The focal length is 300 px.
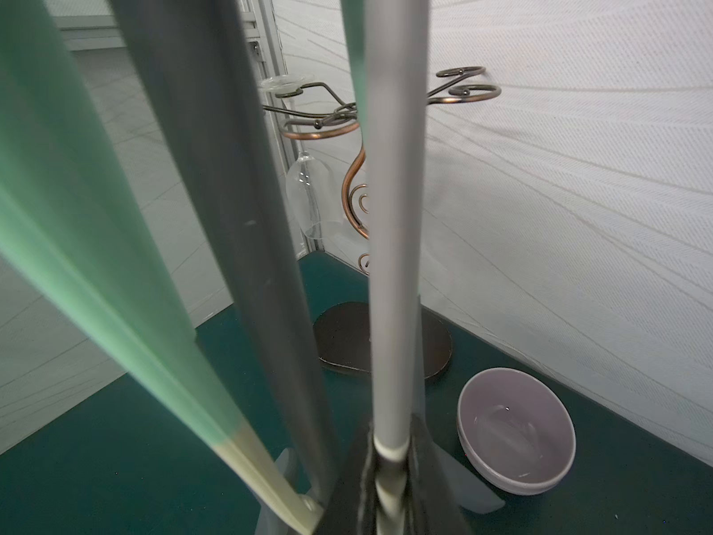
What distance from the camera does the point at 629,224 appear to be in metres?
0.278

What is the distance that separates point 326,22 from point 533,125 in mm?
304

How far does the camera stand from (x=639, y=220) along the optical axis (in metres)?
0.270

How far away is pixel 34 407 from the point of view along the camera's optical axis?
47.4 centimetres

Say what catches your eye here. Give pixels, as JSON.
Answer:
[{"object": "thin pale-grey rod", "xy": [393, 232]}]

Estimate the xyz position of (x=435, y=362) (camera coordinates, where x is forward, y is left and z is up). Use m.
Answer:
(0.425, -0.116, -0.127)

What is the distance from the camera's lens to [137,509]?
0.356 m

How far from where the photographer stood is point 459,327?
485 millimetres

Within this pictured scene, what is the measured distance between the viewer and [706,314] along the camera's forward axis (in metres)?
0.261

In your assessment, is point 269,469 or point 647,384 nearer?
point 269,469

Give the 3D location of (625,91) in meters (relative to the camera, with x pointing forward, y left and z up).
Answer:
(0.238, -0.238, 0.145)

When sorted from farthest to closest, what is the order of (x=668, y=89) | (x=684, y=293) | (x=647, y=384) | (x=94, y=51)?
(x=94, y=51)
(x=647, y=384)
(x=684, y=293)
(x=668, y=89)

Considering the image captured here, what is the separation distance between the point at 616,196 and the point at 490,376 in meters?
0.224

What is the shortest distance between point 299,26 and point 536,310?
1.683 ft

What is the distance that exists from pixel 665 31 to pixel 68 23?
0.581 metres

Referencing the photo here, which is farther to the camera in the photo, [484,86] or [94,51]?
[94,51]

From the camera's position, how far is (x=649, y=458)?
0.314 m

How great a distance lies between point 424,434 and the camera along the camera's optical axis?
3.23 inches
